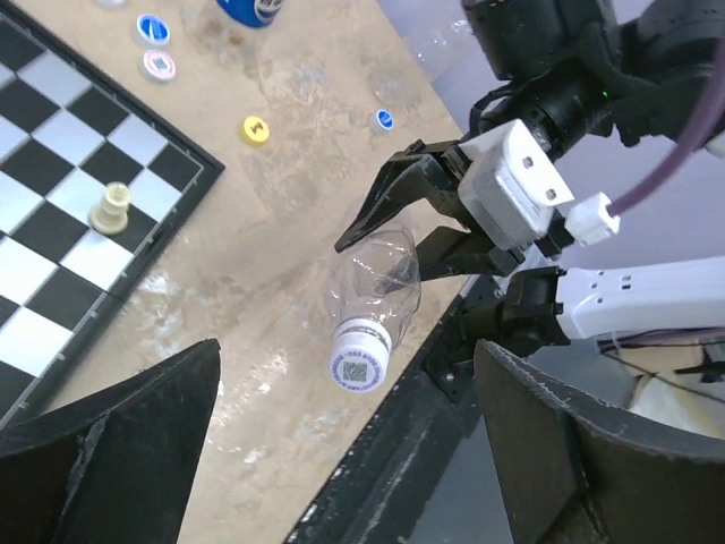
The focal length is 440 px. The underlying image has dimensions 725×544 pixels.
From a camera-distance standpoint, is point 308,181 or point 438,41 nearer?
point 308,181

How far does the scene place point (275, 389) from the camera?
41.6cm

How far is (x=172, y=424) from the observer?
110 millimetres

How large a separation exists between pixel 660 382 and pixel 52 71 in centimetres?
99.3

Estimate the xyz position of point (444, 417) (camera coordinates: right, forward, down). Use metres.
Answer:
(0.090, 0.527, 0.170)

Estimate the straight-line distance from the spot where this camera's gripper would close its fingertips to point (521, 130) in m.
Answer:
0.14

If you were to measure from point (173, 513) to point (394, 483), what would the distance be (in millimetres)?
391

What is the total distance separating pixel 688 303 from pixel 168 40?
0.54 m

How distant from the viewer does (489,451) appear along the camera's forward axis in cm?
55.9

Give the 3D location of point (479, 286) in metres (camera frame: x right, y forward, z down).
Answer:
(0.157, 0.631, 0.015)

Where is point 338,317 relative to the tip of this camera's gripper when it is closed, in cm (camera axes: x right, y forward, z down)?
(-1.0, 10.1, -0.1)

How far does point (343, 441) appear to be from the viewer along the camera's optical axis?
0.45 metres

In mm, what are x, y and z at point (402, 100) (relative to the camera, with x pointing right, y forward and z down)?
(48, 647, -257)

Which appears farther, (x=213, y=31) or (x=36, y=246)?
(x=213, y=31)

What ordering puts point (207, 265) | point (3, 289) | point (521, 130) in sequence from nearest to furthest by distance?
point (521, 130)
point (3, 289)
point (207, 265)

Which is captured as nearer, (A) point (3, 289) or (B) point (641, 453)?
(B) point (641, 453)

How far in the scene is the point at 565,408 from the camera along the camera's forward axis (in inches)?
3.39

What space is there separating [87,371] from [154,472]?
280mm

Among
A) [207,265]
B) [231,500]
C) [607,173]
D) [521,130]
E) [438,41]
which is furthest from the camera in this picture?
[607,173]

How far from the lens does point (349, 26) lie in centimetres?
61.7

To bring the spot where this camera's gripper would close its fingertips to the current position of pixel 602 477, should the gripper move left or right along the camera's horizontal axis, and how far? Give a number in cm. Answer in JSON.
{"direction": "right", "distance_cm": 4.4}

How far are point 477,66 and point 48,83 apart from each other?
558 mm

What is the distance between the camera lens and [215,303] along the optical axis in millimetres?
402

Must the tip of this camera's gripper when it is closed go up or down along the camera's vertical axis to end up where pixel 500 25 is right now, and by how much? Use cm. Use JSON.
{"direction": "up", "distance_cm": 16.8}

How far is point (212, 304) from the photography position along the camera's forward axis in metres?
0.40

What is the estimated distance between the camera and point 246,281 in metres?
0.42

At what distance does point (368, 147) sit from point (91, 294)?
37.3 cm
